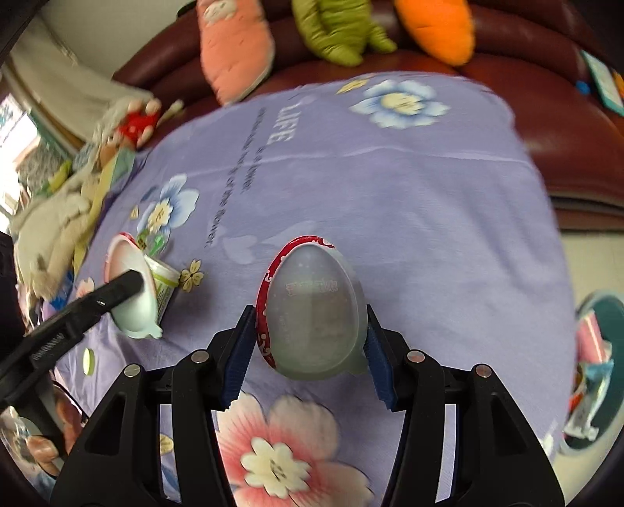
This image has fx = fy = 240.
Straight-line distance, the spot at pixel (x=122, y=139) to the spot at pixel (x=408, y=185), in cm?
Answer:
That's roughly 93.2 centimetres.
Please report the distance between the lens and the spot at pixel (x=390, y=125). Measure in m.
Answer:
That's 0.259 metres.
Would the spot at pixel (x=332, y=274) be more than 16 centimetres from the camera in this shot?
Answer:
no
